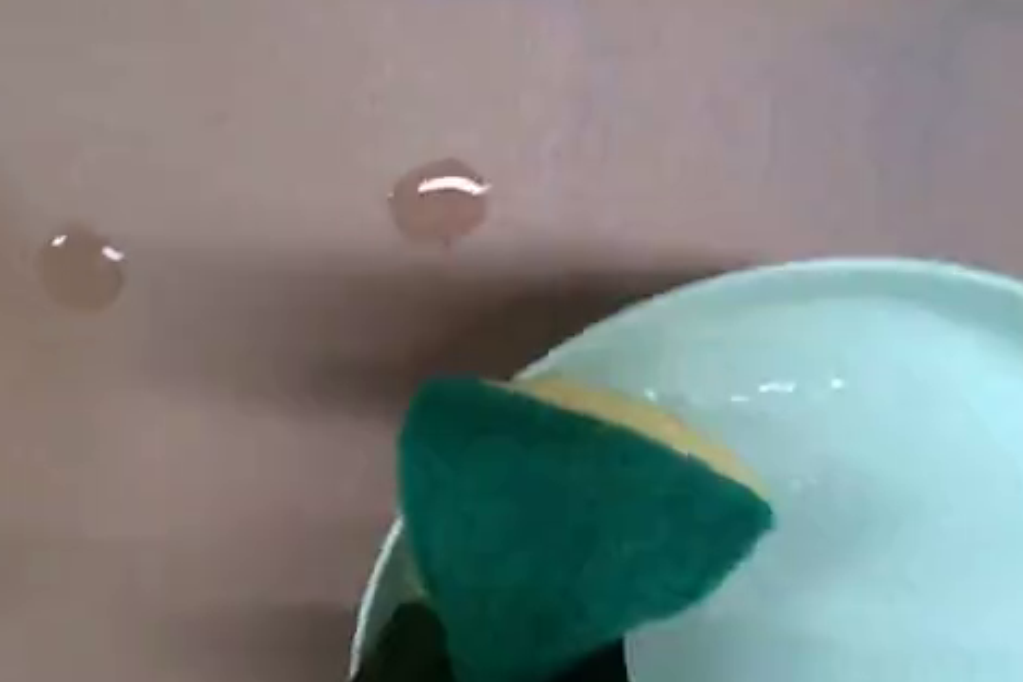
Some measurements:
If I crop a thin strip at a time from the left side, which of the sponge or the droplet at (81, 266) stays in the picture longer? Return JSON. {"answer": "the sponge"}
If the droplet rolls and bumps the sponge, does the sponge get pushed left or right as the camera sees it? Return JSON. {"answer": "right"}
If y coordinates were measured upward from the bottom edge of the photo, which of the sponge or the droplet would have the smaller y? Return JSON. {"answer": "the sponge"}
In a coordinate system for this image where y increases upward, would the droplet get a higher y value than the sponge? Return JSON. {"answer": "yes"}
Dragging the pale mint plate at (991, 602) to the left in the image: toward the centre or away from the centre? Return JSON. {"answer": "toward the centre"}
